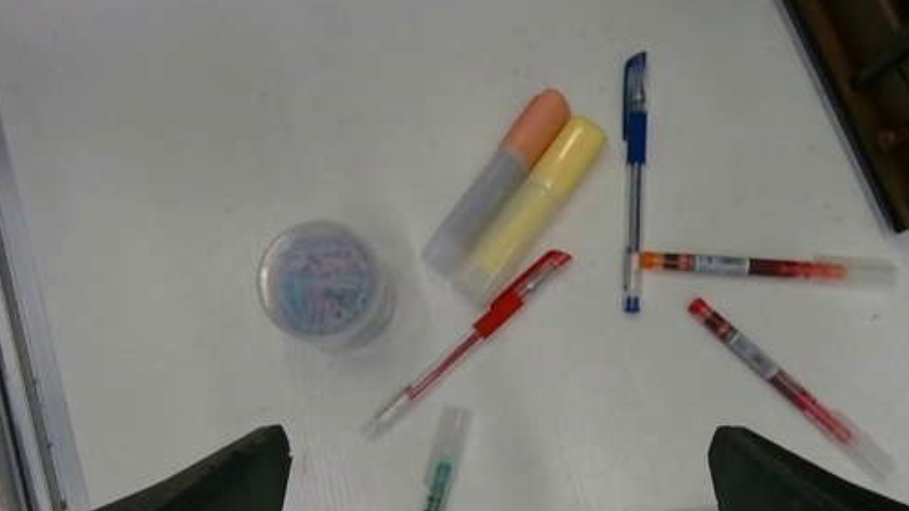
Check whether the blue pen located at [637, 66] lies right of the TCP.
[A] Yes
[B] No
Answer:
A
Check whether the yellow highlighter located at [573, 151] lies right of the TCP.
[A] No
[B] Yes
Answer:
B
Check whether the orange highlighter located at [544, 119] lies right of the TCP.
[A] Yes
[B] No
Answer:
A
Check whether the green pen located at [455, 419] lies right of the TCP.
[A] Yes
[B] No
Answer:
B
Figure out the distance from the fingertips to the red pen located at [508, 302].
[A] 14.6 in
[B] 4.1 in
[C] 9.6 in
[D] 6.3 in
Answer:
C
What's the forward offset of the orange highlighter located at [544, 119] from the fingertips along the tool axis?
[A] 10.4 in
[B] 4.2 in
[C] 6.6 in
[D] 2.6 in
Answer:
A
